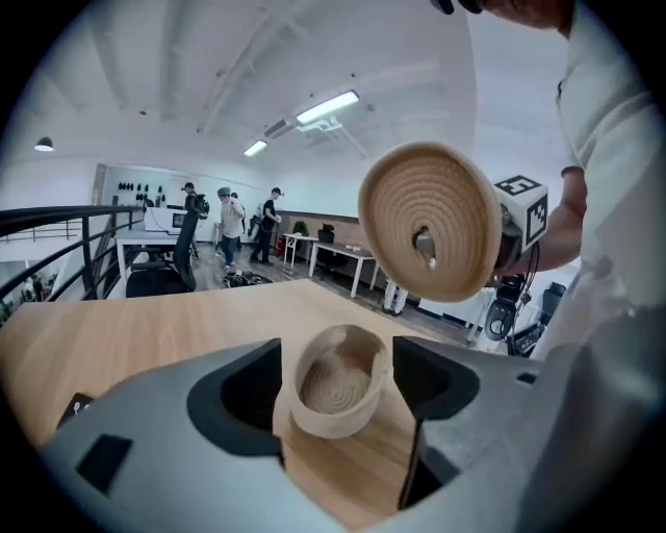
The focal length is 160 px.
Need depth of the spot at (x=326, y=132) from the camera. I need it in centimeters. 231 cm.
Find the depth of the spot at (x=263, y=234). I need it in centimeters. 348 cm.
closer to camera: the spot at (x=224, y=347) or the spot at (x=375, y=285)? The spot at (x=224, y=347).
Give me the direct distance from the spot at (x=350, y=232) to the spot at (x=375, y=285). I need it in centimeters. 130 cm.
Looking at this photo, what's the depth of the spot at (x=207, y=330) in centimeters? 29 cm.
